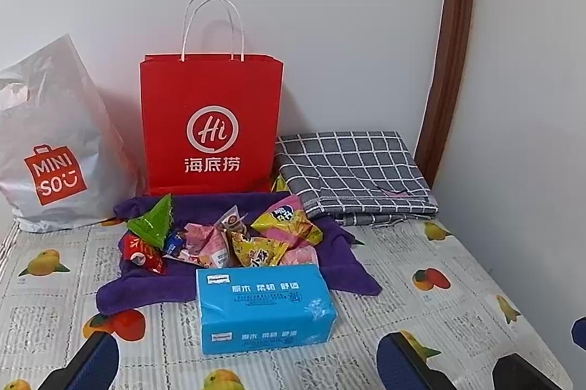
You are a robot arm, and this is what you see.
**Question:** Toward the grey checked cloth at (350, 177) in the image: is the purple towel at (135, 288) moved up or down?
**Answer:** up

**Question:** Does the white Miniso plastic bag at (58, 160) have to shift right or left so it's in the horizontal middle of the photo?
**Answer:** right

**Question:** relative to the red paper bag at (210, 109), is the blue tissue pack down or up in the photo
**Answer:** down

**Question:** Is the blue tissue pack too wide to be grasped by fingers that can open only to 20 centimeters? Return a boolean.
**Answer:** false

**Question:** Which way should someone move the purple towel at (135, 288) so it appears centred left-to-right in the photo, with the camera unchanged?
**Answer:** right

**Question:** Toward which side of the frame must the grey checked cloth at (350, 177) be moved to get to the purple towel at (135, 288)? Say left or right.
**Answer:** left

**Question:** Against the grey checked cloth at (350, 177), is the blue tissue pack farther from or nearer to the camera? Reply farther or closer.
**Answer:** closer

